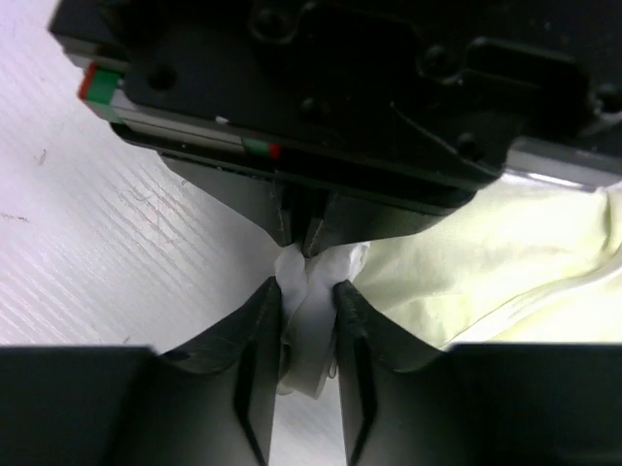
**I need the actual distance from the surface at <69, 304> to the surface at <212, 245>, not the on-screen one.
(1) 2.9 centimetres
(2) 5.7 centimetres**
2

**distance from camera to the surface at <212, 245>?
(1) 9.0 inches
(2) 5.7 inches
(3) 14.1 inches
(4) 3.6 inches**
2

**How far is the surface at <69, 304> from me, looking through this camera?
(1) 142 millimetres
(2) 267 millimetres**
1

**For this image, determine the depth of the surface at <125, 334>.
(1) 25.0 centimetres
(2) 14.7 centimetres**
2

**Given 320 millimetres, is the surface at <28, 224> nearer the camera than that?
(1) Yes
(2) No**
1

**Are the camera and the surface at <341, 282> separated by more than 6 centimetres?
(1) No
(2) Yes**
2

